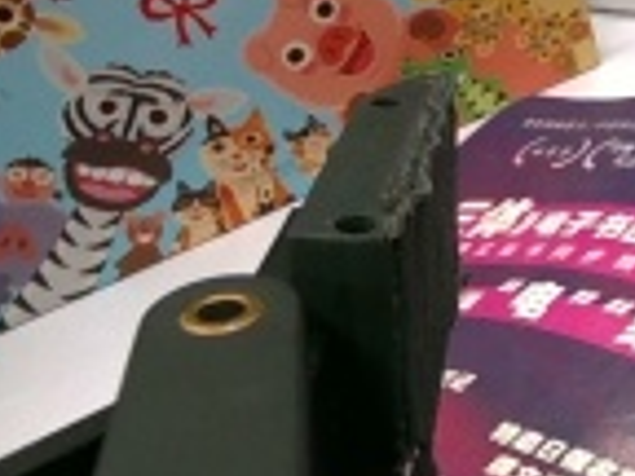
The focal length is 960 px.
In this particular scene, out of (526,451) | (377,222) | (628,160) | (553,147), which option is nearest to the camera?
(377,222)

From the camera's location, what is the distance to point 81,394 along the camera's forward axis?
31.8 cm

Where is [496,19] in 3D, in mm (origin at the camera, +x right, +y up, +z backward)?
(64, 79, -339)

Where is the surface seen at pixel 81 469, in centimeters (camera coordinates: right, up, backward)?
(-1.6, -1.7, -7.9)

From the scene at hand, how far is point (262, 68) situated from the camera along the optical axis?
331mm

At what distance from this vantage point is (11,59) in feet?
1.032

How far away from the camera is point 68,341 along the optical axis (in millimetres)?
343

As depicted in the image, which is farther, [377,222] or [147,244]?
[147,244]

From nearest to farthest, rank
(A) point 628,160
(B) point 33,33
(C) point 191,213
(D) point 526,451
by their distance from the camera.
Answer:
(D) point 526,451, (A) point 628,160, (B) point 33,33, (C) point 191,213

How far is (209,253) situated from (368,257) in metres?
0.280

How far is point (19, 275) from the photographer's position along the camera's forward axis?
351mm

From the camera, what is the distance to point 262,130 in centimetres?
34.2

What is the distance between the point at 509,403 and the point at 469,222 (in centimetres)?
8.1

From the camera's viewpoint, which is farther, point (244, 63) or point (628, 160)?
point (244, 63)

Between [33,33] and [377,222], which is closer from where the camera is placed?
[377,222]

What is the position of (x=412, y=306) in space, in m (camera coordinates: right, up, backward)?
(0.008, -0.005, -0.079)

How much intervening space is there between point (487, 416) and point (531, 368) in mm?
13

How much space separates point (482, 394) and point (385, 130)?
111 millimetres

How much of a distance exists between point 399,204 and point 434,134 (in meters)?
0.015

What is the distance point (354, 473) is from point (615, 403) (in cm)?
10.5

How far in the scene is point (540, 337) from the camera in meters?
0.197

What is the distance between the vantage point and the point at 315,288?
0.077 m

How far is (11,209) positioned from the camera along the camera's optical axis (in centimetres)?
33.9
